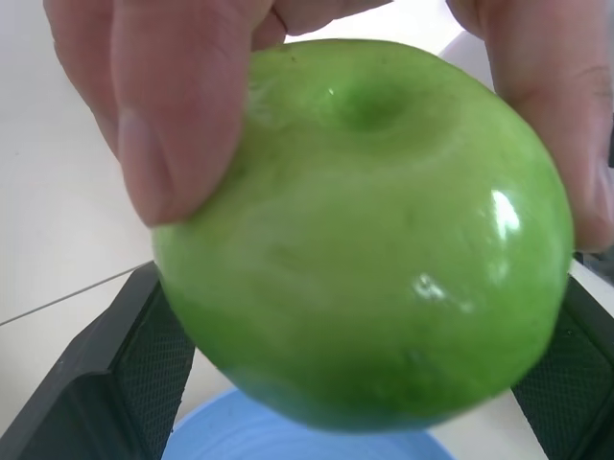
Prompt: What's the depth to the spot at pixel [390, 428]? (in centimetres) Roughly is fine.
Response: 6

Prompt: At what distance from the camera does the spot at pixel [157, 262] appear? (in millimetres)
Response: 61

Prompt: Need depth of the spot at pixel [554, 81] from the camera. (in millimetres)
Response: 68

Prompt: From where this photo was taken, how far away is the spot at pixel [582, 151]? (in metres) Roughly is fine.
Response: 0.07

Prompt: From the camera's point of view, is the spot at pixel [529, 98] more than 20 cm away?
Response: no

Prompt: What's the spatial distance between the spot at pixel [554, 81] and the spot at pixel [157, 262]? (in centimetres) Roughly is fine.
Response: 8

